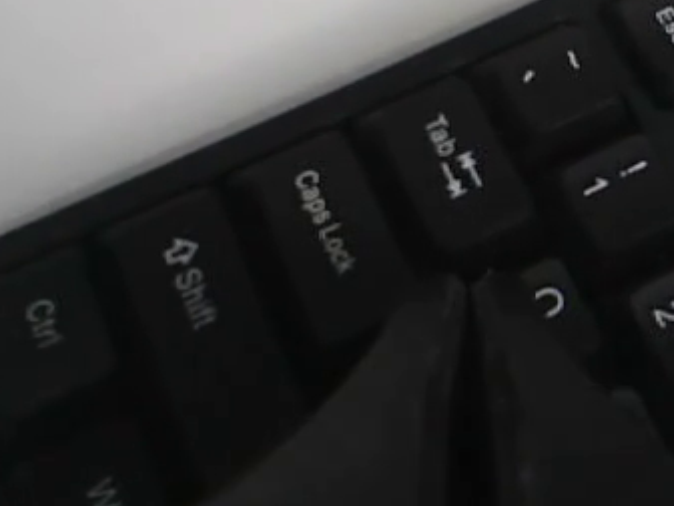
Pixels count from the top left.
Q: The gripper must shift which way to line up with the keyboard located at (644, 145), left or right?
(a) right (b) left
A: (a)
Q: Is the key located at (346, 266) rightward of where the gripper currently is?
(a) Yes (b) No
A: (b)
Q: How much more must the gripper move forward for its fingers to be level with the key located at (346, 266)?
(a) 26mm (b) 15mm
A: (b)
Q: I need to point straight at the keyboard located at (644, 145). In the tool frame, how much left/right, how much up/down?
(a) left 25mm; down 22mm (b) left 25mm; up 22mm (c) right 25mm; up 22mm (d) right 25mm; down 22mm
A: (c)
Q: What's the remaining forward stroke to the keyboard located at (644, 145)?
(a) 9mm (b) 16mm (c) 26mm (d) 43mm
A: (c)
